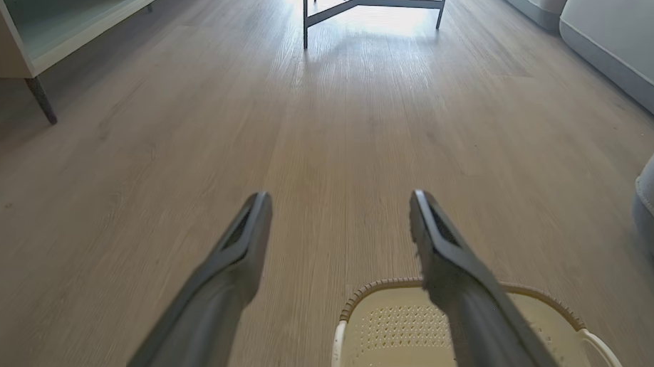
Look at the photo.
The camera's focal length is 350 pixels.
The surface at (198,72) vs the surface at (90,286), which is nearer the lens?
The surface at (90,286).
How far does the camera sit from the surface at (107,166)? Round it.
84 centimeters.
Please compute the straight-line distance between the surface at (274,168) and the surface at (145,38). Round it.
97 centimeters.
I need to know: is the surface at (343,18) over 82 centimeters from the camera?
Yes.
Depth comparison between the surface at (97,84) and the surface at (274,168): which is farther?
The surface at (97,84).
